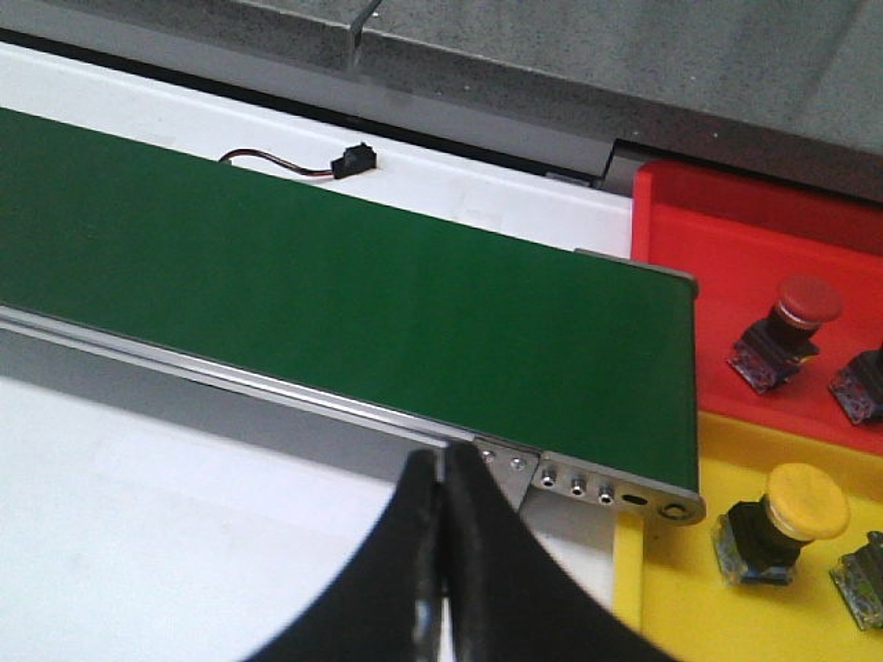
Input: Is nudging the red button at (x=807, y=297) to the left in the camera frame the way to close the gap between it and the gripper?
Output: yes
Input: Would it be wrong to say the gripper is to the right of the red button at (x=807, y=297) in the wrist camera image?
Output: yes
